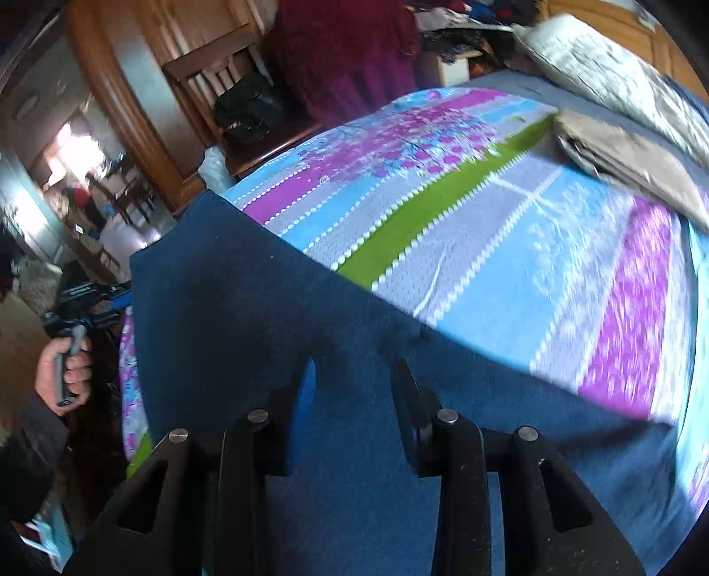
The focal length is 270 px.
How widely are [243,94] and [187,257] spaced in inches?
32.72

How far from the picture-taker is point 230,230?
0.995 ft

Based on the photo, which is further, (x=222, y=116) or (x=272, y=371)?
(x=222, y=116)

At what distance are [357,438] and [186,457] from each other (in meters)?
0.105

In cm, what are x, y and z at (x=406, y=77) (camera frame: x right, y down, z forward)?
(18.5, -74.3, 71.0)

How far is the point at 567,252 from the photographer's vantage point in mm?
172

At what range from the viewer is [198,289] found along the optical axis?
0.252 m

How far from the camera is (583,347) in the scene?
0.420ft

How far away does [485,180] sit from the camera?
0.249 m

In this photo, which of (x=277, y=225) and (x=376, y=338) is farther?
(x=277, y=225)

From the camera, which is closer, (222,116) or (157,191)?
(222,116)

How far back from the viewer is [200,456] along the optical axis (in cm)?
6.2

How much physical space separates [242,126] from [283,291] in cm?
90.9

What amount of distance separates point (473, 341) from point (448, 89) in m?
0.664

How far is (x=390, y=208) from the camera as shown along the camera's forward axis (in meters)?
0.252

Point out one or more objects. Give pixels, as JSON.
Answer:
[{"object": "folded beige cloth", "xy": [629, 155]}]

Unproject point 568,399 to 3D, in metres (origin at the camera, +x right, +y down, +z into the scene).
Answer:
(0.129, 0.064, 0.115)

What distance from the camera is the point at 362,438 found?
5.54 inches
